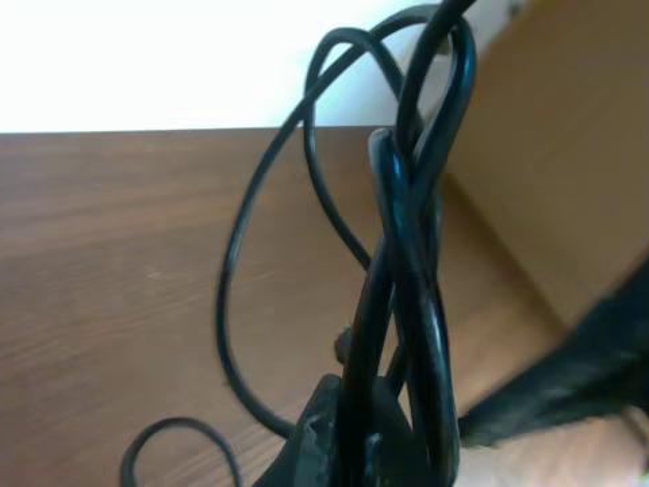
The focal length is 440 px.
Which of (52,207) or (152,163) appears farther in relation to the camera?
(152,163)

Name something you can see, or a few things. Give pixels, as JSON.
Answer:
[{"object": "cables", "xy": [400, 244]}]

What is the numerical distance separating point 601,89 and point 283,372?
72.6cm

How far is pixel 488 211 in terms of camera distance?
3.061ft

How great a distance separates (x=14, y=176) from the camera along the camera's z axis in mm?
460

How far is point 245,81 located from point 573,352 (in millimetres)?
580

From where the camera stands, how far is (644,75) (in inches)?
27.12

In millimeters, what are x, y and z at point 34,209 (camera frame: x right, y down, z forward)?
(-282, -34, 451)

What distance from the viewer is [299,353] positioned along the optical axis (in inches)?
20.01

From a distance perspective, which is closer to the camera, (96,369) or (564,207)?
(96,369)

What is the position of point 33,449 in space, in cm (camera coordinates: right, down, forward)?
(-21.8, 15.5, 34.6)

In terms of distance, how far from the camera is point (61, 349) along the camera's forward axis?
15.51 inches

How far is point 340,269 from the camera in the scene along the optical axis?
61.7cm

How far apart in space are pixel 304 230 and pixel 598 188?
22.12 inches

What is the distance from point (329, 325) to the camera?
552 millimetres

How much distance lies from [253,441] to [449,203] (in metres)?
0.621

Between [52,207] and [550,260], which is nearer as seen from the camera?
[52,207]

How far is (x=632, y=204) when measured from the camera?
73.8 centimetres
